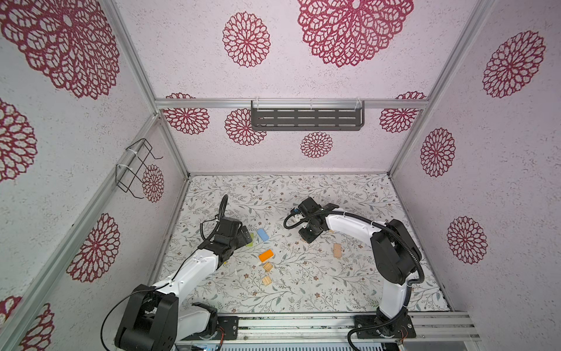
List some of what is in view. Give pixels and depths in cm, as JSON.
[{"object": "orange wood block", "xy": [263, 256], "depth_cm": 92.2}, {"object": "natural wood block", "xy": [268, 266], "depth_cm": 88.4}, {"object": "grooved natural block", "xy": [266, 280], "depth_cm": 85.1}, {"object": "blue wood block", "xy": [263, 235], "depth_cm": 98.3}, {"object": "long natural wood block", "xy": [337, 247], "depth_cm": 94.8}]
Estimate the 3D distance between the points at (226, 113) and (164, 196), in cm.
50.2
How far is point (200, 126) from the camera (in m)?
1.051
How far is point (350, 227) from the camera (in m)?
0.604
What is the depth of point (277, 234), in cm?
99.7
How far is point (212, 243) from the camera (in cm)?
64.9
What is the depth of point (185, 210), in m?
1.085
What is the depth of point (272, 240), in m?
0.977
